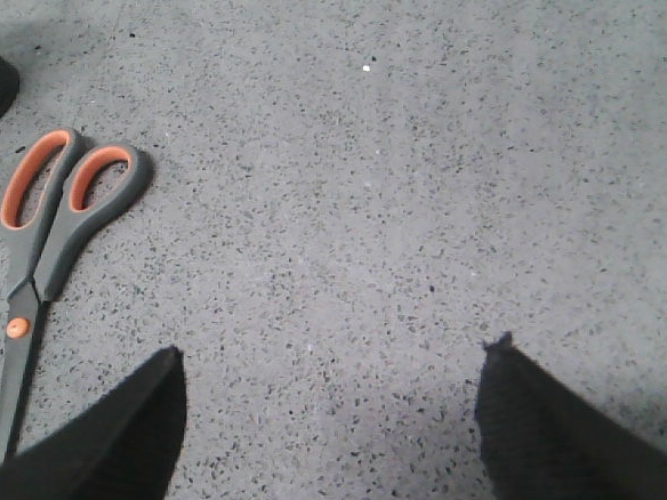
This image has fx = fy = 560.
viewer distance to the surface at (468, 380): 8.9 in
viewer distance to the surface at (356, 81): 12.8 in
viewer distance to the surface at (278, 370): 9.6 in
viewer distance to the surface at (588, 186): 10.3 in
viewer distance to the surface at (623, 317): 9.0 in
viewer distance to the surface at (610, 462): 2.9 in
